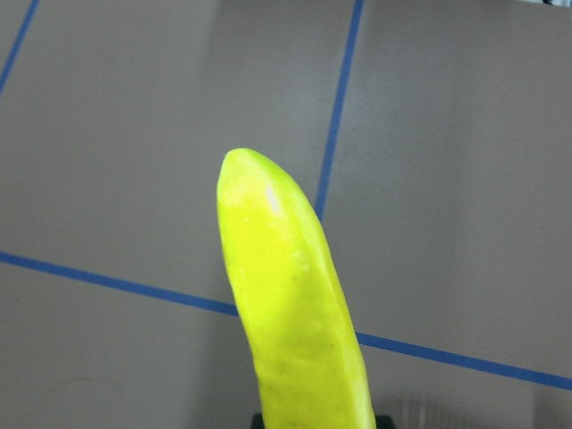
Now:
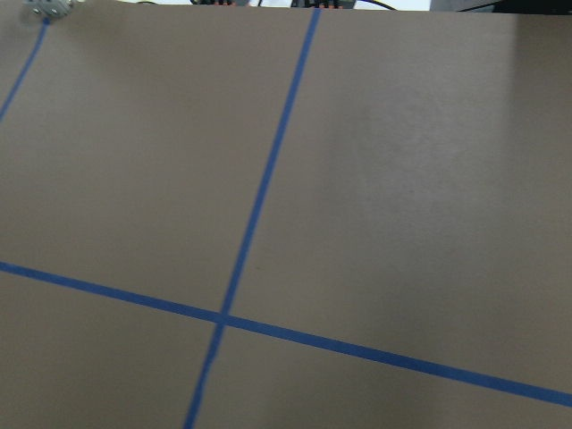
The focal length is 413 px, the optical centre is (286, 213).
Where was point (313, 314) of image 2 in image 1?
[15, 236]
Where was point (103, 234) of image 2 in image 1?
out of view
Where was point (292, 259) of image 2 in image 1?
[5, 189]
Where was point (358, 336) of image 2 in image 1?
[50, 254]
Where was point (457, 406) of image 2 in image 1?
[117, 308]
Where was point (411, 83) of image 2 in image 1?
[136, 30]
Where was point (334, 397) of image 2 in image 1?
[22, 304]
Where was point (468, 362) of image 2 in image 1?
[133, 273]
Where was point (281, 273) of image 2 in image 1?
out of view
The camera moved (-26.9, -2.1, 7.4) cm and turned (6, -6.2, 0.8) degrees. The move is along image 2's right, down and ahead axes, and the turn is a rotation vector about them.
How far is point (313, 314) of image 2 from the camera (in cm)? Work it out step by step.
Same point in image 1: (15, 236)
Lens distortion: small
Without the rotation = (15, 236) rotated by (-6, 6.2, -0.8) degrees = (73, 280)
Disparity in x = 73 − 313 = -240 px
Pixels from centre = 73 − 286 = -213 px
Depth = (focal length × move right − pixels from centre × move ahead) ÷ disparity = (413 × (-26.9) − (-213) × 7.4) ÷ (-240) = (-11109.7 − (-1576.2)) ÷ (-240) = -9533.5 ÷ (-240) = 39.7 cm
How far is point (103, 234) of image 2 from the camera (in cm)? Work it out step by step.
Same point in image 1: out of view, so can't triangulate
Depth by eye ≈ 46.8 cm
